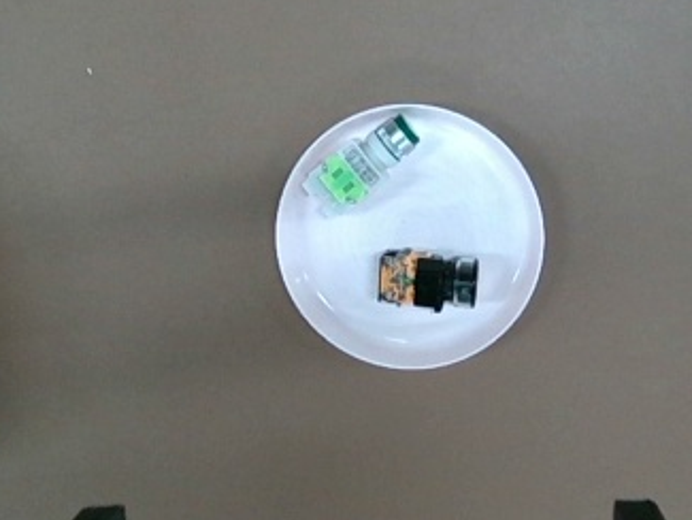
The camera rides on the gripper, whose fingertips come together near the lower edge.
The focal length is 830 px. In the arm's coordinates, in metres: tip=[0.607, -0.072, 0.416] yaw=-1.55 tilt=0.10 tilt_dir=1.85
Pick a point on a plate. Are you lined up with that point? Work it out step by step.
Plate: at (458, 195)
Going straight down, the gripper lands at: (457, 222)
Error right in the image ~ 0.001 m
Error up in the image ~ 0.019 m
Image right, in the arm's axes = (cos(yaw), sin(yaw)) = (cos(-1.55), sin(-1.55)) = (0.021, -1.000)
Image up, in the arm's axes = (-sin(yaw), cos(yaw)) = (1.000, 0.021)
Move = error right * image right + error up * image up = 0.001 * (0.021, -1.000) + 0.019 * (1.000, 0.021) = (0.019, -0.001) m
New position = tip + move = (0.607, -0.072) + (0.019, -0.001) = (0.626, -0.073) m
Distance to move = sqrt(0.019**2 + (-0.001)**2) = 0.019 m
Lined up (within 0.02 m)? 0.019 < 0.02, so yes
